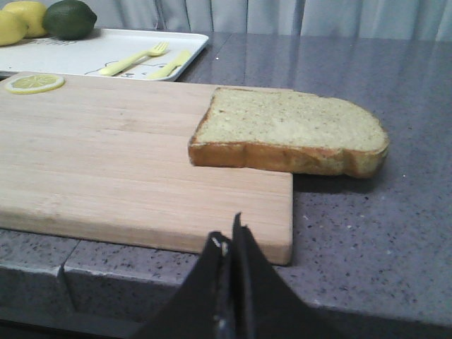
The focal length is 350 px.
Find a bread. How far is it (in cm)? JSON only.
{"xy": [289, 131], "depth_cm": 26.0}
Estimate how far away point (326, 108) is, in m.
0.30
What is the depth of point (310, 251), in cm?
20.1
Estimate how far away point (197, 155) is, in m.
0.24
